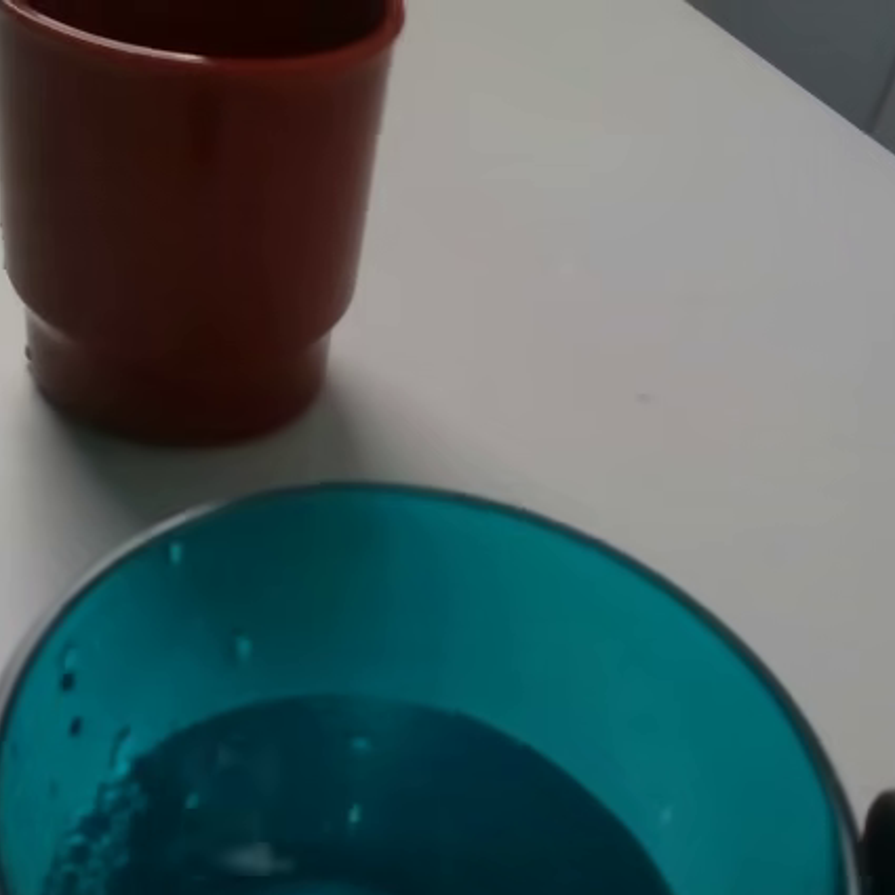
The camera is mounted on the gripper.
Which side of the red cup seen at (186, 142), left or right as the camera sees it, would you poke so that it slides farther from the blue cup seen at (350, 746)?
Right.

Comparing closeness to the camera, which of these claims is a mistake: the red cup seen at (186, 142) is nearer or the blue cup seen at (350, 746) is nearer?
The red cup is nearer.

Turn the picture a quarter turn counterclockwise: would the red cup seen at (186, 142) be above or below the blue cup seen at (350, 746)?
Below.

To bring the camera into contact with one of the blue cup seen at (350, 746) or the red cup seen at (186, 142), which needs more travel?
The red cup.

